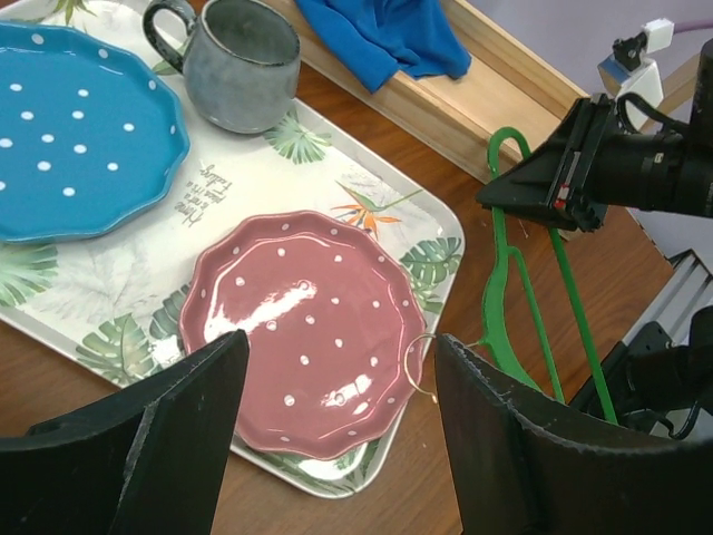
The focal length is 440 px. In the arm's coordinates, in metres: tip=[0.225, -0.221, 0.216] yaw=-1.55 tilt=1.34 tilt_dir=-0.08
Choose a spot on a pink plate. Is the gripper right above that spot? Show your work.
Pink plate: at (302, 328)
Going straight down, the gripper lands at: (248, 421)
Error right in the picture ≈ 0.035 m
Error up in the picture ≈ 0.072 m
Picture right, in the arm's axes = (cos(yaw), sin(yaw)) = (cos(-1.55), sin(-1.55)) = (0.021, -1.000)
Picture up, in the arm's axes = (-sin(yaw), cos(yaw)) = (1.000, 0.021)
Move = error right × picture right + error up × picture up = 0.035 × (0.021, -1.000) + 0.072 × (1.000, 0.021) = (0.073, -0.033) m
Target = tip + move = (0.225, -0.221) + (0.073, -0.033) = (0.298, -0.254) m
Length of the move = √(0.073² + (-0.033)²) = 0.080 m
Lined up (within 0.02 m)? 0.080 ≥ 0.02, so no
